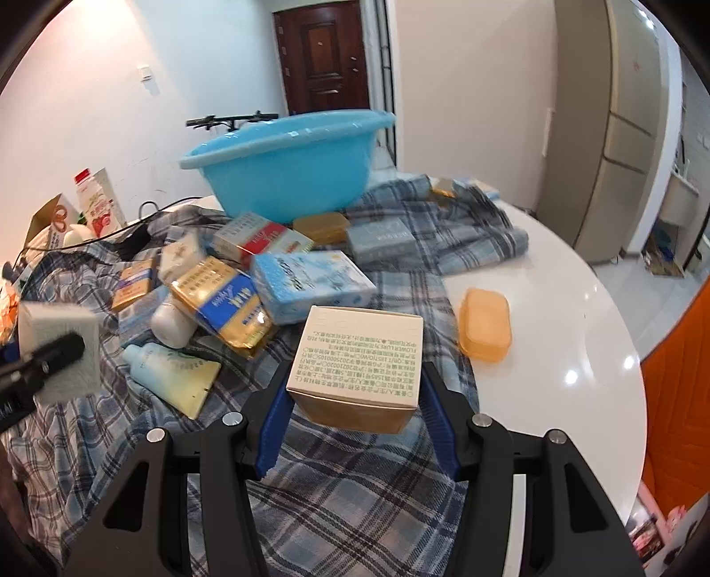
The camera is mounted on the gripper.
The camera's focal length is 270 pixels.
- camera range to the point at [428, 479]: 12 cm.
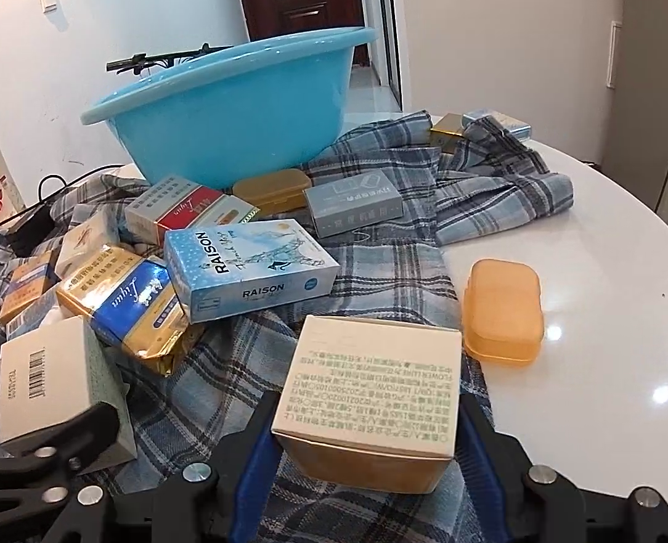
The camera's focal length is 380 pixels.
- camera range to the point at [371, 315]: 19 cm.
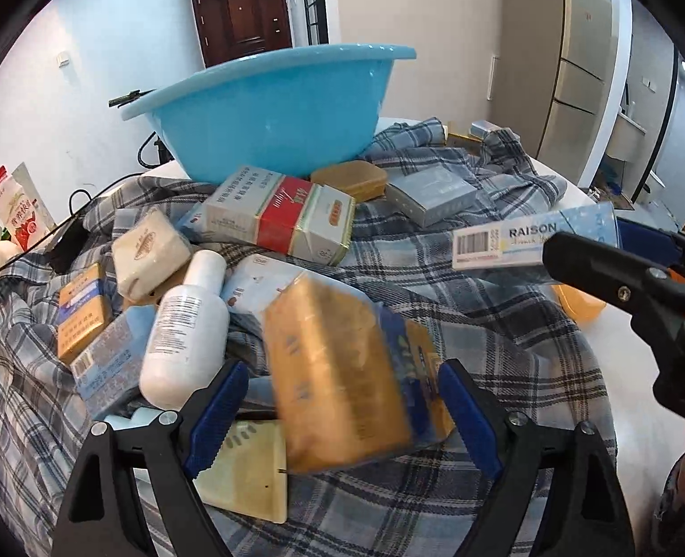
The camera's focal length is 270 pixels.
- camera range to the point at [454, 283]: 16 cm.
